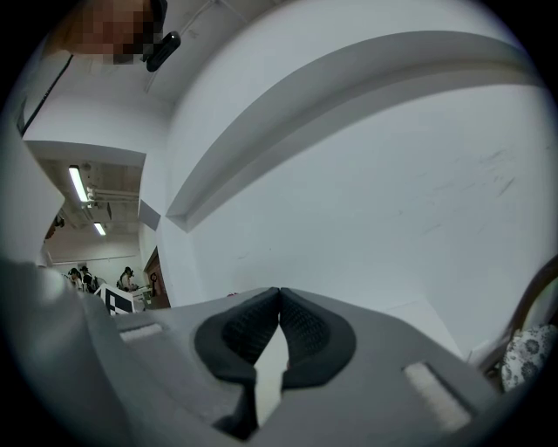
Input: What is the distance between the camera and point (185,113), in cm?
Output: Somewhere near 72.2 cm.
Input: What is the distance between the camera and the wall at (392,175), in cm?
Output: Somewhere near 28.5 cm.
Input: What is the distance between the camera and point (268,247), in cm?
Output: Somewhere near 50.3 cm.
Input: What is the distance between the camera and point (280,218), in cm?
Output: Somewhere near 47.4 cm.
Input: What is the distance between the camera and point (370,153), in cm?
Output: Somewhere near 31.3 cm.
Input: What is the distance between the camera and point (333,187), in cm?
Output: Somewhere near 37.6 cm.
